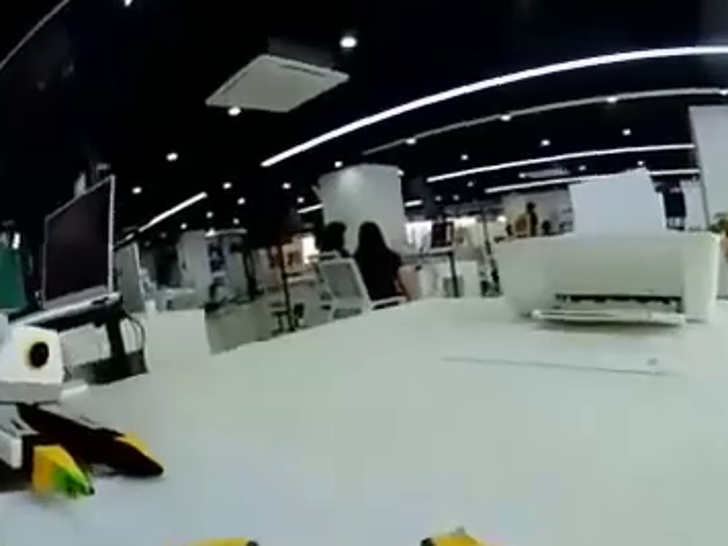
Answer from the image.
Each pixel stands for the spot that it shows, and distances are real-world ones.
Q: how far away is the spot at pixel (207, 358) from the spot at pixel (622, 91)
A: distance from the spot at pixel (622, 91) to the spot at pixel (207, 358) is roughly 5.32 m
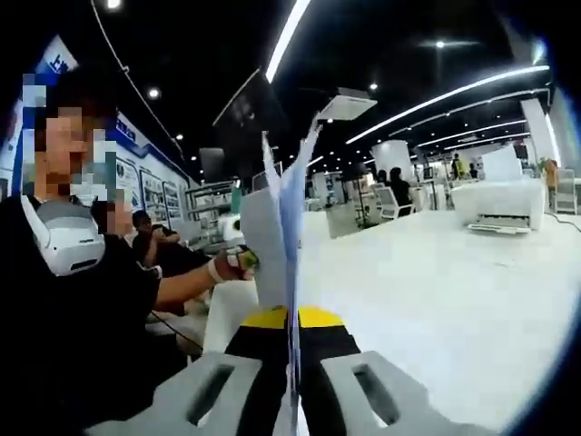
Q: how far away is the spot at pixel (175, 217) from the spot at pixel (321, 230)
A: distance from the spot at pixel (321, 230) to the spot at pixel (175, 217) is roughly 3.16 m
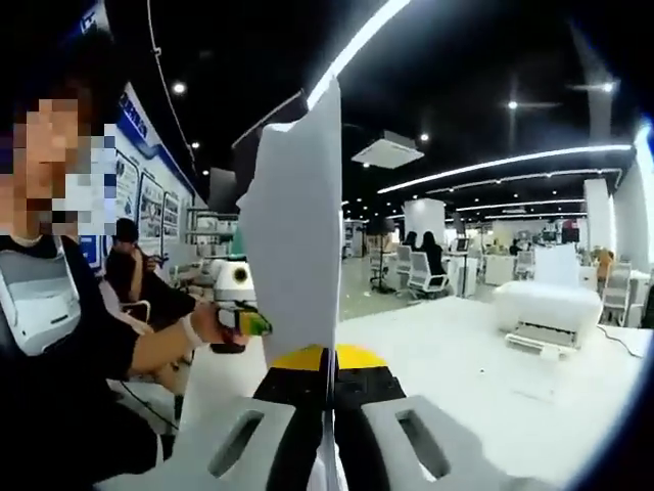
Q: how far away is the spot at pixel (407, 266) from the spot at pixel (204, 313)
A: distance from the spot at pixel (204, 313) to the spot at pixel (407, 266) is roughly 3.48 m
